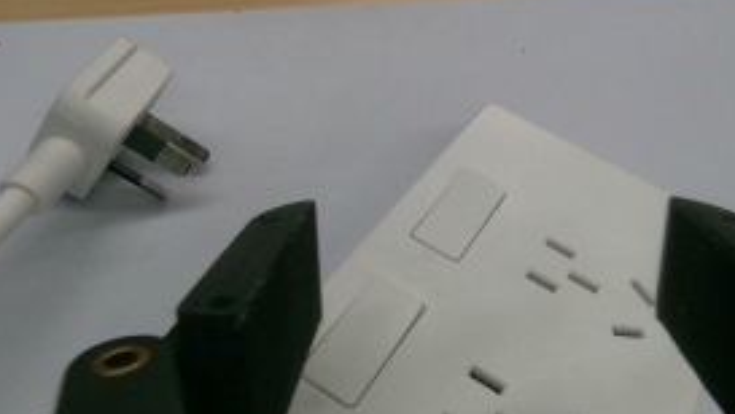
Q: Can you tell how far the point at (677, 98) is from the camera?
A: The distance between the lens and the point at (677, 98) is 9.6 inches.
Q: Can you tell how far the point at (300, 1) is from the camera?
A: The distance between the lens and the point at (300, 1) is 11.5 inches.
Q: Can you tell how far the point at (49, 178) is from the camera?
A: The distance between the lens and the point at (49, 178) is 5.7 inches.
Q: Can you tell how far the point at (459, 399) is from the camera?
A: The distance between the lens and the point at (459, 399) is 4.6 inches.
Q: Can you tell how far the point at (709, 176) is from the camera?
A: The distance between the lens and the point at (709, 176) is 8.3 inches.
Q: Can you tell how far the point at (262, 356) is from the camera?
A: The distance between the lens and the point at (262, 356) is 2.8 inches.
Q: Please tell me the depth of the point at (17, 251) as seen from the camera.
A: The depth of the point at (17, 251) is 6.3 inches.
